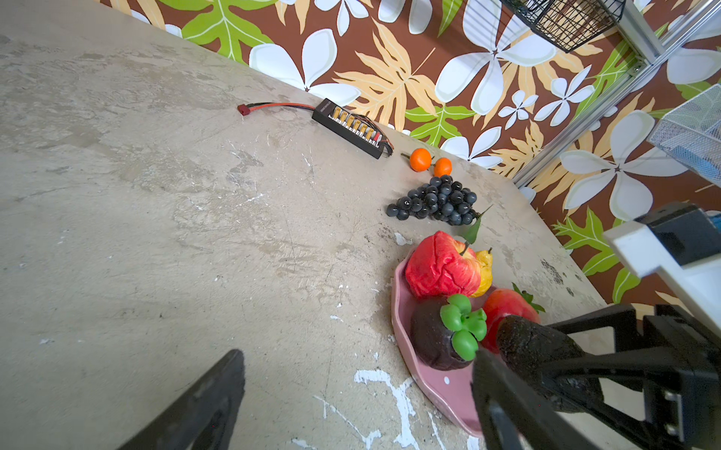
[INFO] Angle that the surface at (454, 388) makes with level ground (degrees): 1
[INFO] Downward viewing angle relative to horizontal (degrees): 40
